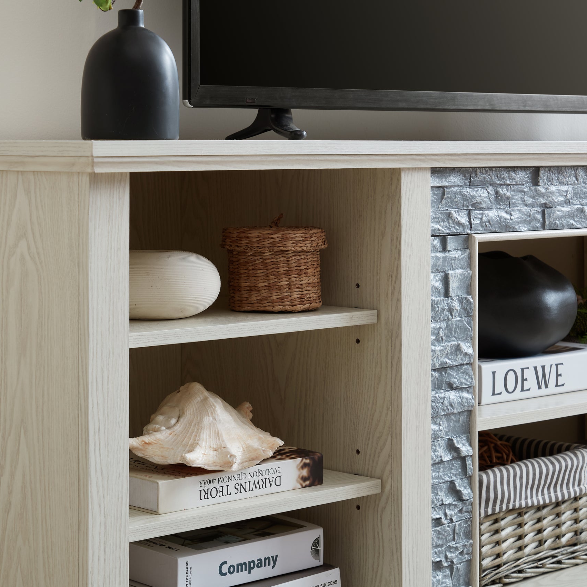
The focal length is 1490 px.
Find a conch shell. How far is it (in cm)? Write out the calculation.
Location: (204, 433)
Opposite edges: (131, 438), (283, 441)
Size in pixels = sqrt((283 - 131)**2 + (441 - 438)**2) = 152 px
True size ~ 21.5 cm
Depth = focal length * true size / size in pixels = 1490 * 21.5 / 152 = 210.8 cm
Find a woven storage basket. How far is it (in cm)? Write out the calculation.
Location: (274, 268)
Opposite edges: (228, 266), (319, 271)
Size in pixels = sqrt((319 - 228)**2 + (271 - 266)**2) = 91 px
True size ~ 13.4 cm
Depth = focal length * true size / size in pixels = 1490 * 13.4 / 91 = 219.4 cm
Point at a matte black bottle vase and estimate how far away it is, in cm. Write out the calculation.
Location: (130, 85)
Opposite edges: (130, 138), (131, 9)
Size in pixels = sqrt((131 - 130)**2 + (138 - 9)**2) = 129 px
True size ~ 18.0 cm
Depth = focal length * true size / size in pixels = 1490 * 18.0 / 129 = 207.9 cm
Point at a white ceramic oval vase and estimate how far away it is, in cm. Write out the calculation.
Location: (171, 284)
Opposite edges: (130, 286), (220, 282)
Size in pixels = sqrt((220 - 130)**2 + (286 - 282)**2) = 90 px
True size ~ 12.7 cm
Depth = focal length * true size / size in pixels = 1490 * 12.7 / 90 = 210.3 cm
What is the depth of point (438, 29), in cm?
247.2
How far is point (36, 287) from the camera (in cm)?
197.9
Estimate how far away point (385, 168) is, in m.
2.170
